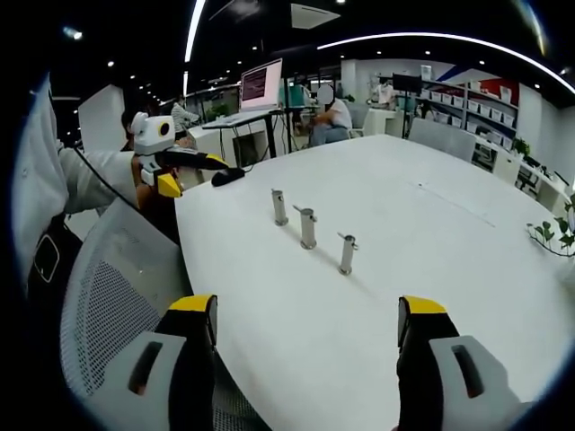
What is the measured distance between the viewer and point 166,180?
0.223 meters

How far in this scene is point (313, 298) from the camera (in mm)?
226

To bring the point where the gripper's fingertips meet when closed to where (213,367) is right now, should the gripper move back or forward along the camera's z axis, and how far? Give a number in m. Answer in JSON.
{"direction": "back", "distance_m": 0.058}

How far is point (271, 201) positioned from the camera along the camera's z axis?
0.433 meters

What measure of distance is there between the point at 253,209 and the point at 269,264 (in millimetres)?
167

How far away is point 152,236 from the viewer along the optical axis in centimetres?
26.5

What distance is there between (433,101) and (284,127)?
4096mm

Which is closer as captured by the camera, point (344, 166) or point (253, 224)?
point (253, 224)

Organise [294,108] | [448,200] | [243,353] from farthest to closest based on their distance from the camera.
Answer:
[294,108] > [448,200] > [243,353]

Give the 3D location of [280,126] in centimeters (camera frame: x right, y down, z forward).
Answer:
(-22.2, -105.9, 204.9)

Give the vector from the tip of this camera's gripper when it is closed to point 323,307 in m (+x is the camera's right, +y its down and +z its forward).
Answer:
(0.026, 0.051, 0.088)

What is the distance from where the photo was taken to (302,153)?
0.718 metres

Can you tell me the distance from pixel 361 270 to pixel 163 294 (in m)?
0.296

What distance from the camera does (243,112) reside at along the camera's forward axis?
86.1cm

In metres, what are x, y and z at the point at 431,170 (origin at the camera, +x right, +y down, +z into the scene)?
(0.484, -0.169, 0.558)

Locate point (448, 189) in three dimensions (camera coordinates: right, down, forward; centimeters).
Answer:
(45.2, -8.2, 44.0)

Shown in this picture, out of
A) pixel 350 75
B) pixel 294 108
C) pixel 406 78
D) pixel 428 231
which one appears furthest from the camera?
pixel 350 75

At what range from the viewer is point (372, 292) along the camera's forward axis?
224mm

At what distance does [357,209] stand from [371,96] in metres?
5.584

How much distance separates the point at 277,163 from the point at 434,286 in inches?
23.03

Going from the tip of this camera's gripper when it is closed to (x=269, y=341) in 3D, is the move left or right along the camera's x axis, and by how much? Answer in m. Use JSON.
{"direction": "left", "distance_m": 0.038}

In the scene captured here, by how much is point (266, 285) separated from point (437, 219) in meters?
0.367

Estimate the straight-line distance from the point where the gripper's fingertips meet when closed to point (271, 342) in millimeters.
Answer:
104

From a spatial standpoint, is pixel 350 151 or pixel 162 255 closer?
pixel 162 255

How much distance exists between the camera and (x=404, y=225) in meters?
0.328

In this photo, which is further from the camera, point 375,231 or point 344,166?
point 344,166

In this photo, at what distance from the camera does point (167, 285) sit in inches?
9.04
